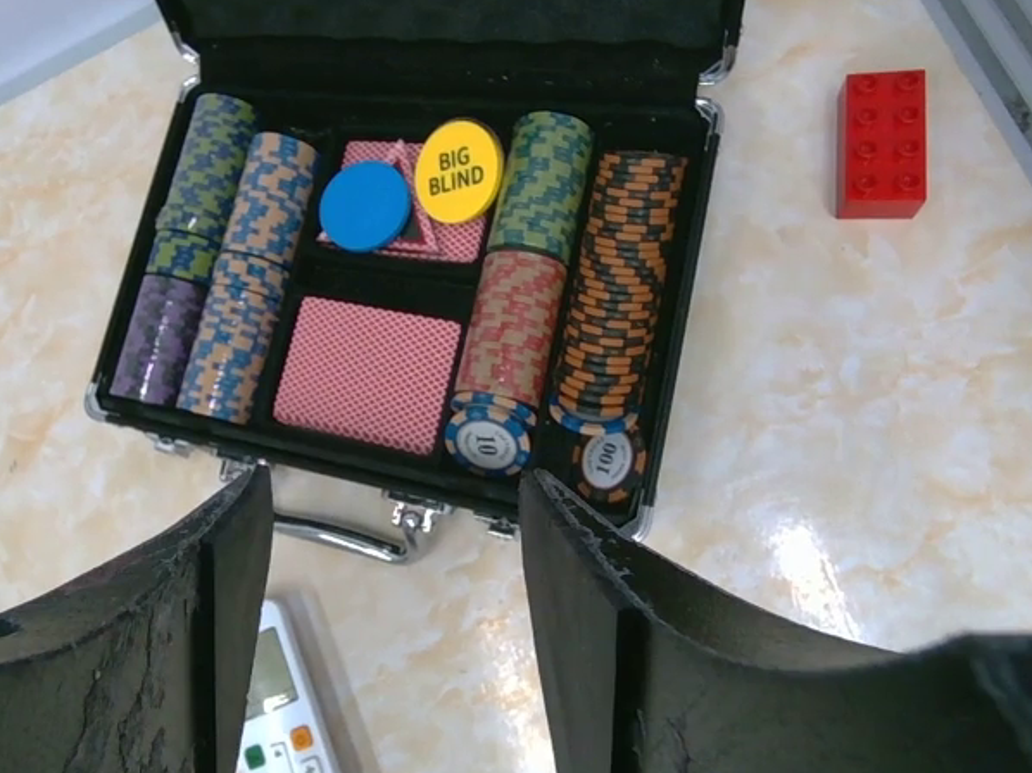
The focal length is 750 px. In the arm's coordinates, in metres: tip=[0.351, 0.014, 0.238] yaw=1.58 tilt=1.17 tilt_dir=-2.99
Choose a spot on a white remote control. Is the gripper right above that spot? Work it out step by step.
White remote control: at (299, 749)
Where the gripper would land: (550, 549)
Offset right in the image ≈ -0.118 m
Offset up in the image ≈ -0.091 m
Image right, in the arm's axes = (cos(yaw), sin(yaw)) = (cos(1.58), sin(1.58)) = (-0.009, 1.000)
Image up, in the arm's axes = (-sin(yaw), cos(yaw)) = (-1.000, -0.009)
Move = offset right × image right + offset up × image up = -0.118 × (-0.009, 1.000) + (-0.091) × (-1.000, -0.009) = (0.092, -0.117) m
Goal = tip + move = (0.351, 0.014) + (0.092, -0.117) = (0.443, -0.103) m
Distance to move = √(0.092² + (-0.117)²) = 0.149 m
Lined up (within 0.02 m)? 0.149 ≥ 0.02, so no
